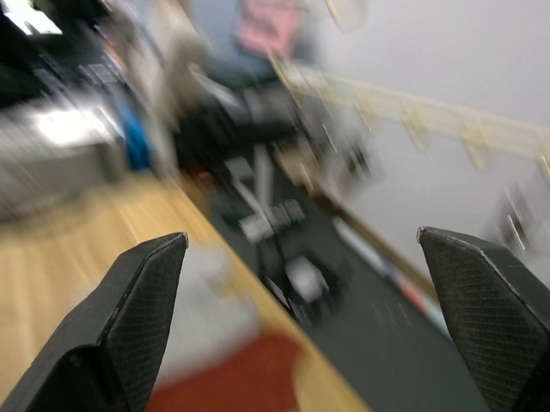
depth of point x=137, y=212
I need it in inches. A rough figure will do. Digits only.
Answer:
19
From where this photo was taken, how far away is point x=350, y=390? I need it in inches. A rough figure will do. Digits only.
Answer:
12
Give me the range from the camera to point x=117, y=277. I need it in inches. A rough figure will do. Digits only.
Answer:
3
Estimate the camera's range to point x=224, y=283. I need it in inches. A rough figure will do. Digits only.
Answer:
15
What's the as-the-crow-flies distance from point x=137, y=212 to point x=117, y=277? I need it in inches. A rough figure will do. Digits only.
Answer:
17
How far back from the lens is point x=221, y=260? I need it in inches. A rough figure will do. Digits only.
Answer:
16
